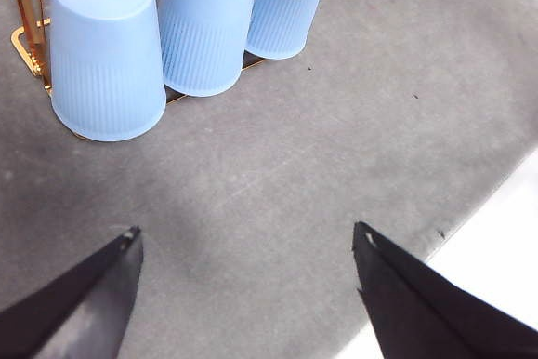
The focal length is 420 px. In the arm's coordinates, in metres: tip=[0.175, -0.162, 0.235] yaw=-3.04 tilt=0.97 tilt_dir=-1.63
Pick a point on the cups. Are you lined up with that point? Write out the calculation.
Cups: at (205, 5)
Where the gripper would land, going straight down: (178, 345)
Offset right in the picture ≈ -0.013 m, ignoring height (the point only appears right of the landing spot because of the viewpoint)
Offset up in the picture ≈ 0.182 m
Picture right, in the arm's axes = (cos(yaw), sin(yaw)) = (cos(-3.04), sin(-3.04)) = (-0.995, -0.101)
Picture up, in the arm's axes = (-sin(yaw), cos(yaw)) = (0.101, -0.995)
Move = offset right × picture right + offset up × picture up = -0.013 × (-0.995, -0.101) + 0.182 × (0.101, -0.995) = (0.031, -0.180) m
Target = tip + move = (0.175, -0.162) + (0.031, -0.180) = (0.206, -0.342) m
Length of the move = √(0.031² + (-0.180)²) = 0.183 m
Lined up (within 0.02 m)? 0.183 ≥ 0.02, so no
